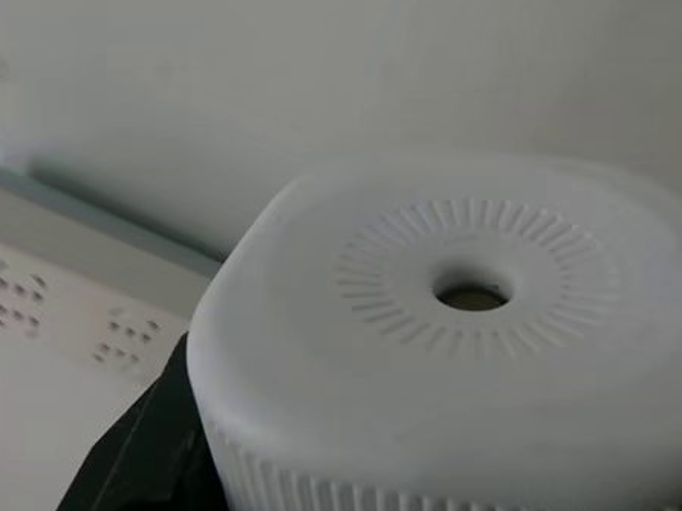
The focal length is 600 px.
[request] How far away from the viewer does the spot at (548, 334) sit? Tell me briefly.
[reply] Somewhere near 5.9 cm.
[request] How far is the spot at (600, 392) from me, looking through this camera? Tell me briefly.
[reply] The spot at (600, 392) sits about 5.4 cm away.
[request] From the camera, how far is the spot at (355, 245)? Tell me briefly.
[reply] Close to 7.1 cm.
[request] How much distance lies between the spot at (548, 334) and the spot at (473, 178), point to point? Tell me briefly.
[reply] About 2.7 cm apart.
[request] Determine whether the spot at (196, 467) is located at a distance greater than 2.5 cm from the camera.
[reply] yes
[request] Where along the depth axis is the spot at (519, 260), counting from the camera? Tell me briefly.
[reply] The depth is 6.8 cm.
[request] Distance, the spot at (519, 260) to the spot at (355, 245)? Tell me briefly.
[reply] Around 1.9 cm.
